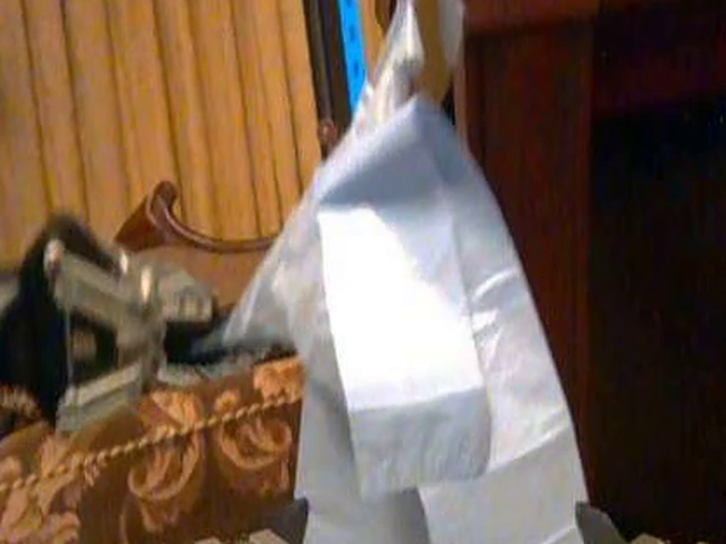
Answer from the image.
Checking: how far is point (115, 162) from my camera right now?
Its depth is about 254 centimetres.
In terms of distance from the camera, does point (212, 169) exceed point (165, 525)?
yes
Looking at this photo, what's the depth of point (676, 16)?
Looks like 29 centimetres.
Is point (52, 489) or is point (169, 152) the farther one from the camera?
Looks like point (169, 152).
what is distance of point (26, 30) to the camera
Around 255 centimetres.
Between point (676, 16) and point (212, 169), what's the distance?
approx 239 centimetres
